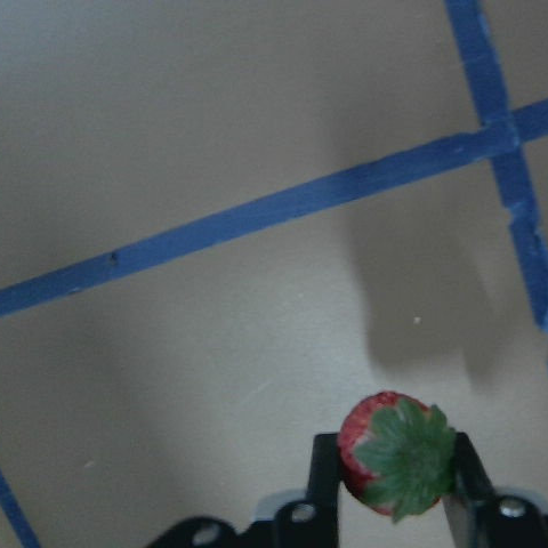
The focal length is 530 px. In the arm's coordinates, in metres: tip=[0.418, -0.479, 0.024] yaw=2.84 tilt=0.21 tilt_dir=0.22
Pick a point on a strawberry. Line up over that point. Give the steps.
Strawberry: pixel (396, 440)
Spot straight below the gripper: (391, 466)
Error right in the image ~ 0.005 m
Error up in the image ~ 0.021 m
Image right, in the arm's axes = (cos(yaw), sin(yaw)) = (cos(2.84), sin(2.84)) = (-0.955, 0.297)
Image up, in the arm's axes = (-sin(yaw), cos(yaw)) = (-0.297, -0.955)
Move = error right * image right + error up * image up = 0.005 * (-0.955, 0.297) + 0.021 * (-0.297, -0.955) = (-0.011, -0.019) m
Target = tip + move = (0.418, -0.479) + (-0.011, -0.019) = (0.407, -0.498) m
Distance to move = sqrt((-0.011)**2 + (-0.019)**2) = 0.022 m
Lined up before the move (within 0.02 m)? 0.022 >= 0.02, so no
